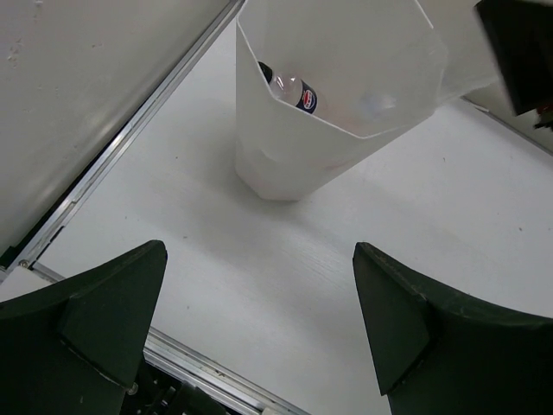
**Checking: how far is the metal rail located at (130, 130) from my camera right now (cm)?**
55 cm, roughly.

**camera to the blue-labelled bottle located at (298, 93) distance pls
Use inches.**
Somewhere near 20 in.

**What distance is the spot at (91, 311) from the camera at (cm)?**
Roughly 9 cm.

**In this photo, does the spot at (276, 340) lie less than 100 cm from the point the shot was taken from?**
yes

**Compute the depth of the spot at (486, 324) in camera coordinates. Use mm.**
59 mm, roughly.

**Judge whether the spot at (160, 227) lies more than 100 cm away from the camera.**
no

